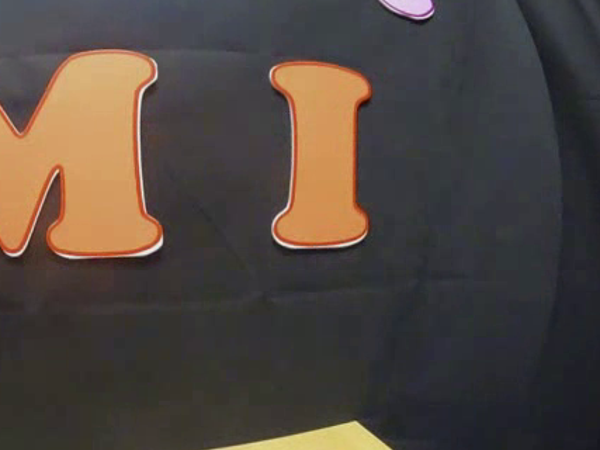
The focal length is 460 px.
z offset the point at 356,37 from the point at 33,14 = 23 centimetres.
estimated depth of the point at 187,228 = 60 centimetres.
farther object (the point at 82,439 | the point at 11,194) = The point at 82,439.
